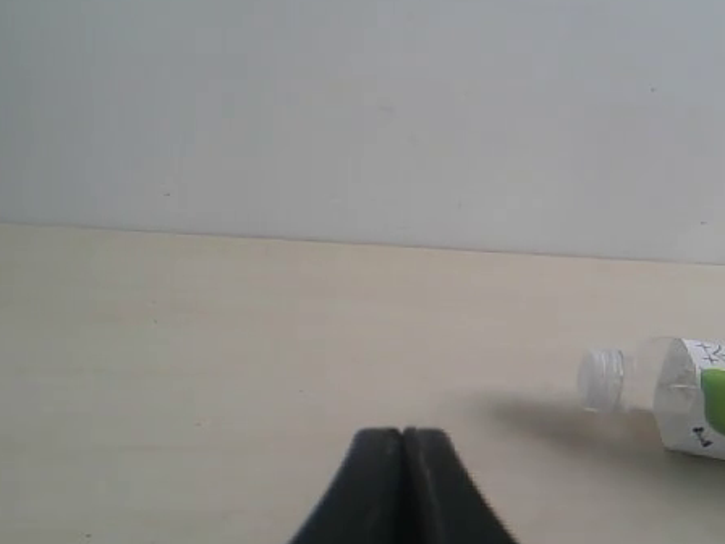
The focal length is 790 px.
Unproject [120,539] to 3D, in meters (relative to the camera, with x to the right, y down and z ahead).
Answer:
(-0.108, 0.120, 0.365)

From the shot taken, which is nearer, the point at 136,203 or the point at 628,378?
the point at 628,378

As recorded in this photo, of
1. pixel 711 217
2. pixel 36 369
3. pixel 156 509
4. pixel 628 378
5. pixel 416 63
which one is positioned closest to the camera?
pixel 156 509

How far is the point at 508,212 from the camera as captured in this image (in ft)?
2.336

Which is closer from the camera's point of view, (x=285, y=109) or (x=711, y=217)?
(x=285, y=109)

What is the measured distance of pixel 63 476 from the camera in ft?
1.306

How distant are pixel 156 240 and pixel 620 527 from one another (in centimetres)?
42.5

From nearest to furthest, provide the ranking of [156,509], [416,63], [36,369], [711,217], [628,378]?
[156,509], [36,369], [628,378], [416,63], [711,217]

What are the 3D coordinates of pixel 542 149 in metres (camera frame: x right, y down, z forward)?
(0.157, -0.106, 0.687)

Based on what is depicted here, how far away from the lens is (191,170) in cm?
65.7

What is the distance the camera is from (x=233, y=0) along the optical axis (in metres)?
0.598

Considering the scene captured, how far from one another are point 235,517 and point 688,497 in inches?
9.77

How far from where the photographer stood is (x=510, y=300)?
25.41 inches

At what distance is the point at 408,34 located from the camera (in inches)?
24.58

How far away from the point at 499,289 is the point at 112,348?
31.4 centimetres

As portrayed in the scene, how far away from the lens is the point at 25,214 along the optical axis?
0.658 meters

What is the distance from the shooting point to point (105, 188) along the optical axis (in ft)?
2.152

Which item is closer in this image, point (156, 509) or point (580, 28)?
point (156, 509)

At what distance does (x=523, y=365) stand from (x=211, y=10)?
1.132ft

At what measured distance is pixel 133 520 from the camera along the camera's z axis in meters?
0.377

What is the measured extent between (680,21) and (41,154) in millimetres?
522

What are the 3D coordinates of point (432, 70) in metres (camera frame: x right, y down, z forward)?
(0.057, -0.162, 0.640)

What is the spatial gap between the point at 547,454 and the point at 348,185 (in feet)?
1.014
